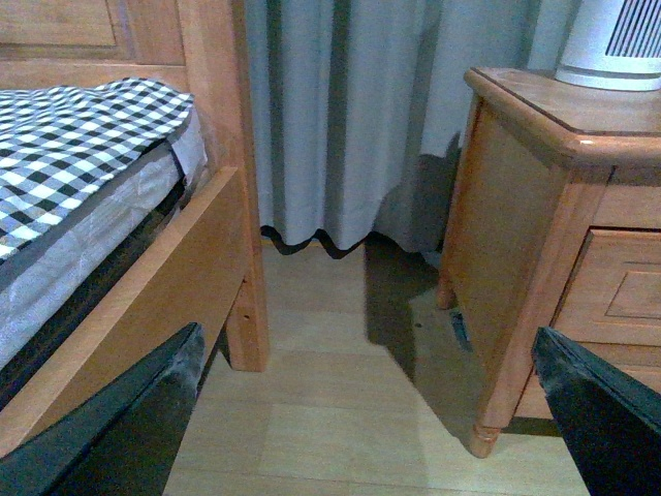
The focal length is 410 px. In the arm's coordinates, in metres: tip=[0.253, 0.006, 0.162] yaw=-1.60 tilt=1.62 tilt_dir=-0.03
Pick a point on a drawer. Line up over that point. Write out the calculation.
Drawer: pixel (611, 305)
Going straight down, the gripper lands: below the picture
Gap right in the picture ≈ 0.300 m
Gap up in the picture ≈ 0.281 m
Picture right, in the arm's axes = (cos(yaw), sin(yaw)) = (cos(-1.60), sin(-1.60)) = (-0.029, -1.000)
Picture up, in the arm's axes = (-sin(yaw), cos(yaw)) = (1.000, -0.029)
Move = gap right × picture right + gap up × picture up = 0.300 × (-0.029, -1.000) + 0.281 × (1.000, -0.029) = (0.272, -0.308) m
Goal = tip + move = (0.253, 0.006) + (0.272, -0.308) = (0.525, -0.302) m
Length of the move = √(0.272² + (-0.308)²) = 0.411 m
Lined up before the move (within 0.02 m)? 0.411 ≥ 0.02, so no
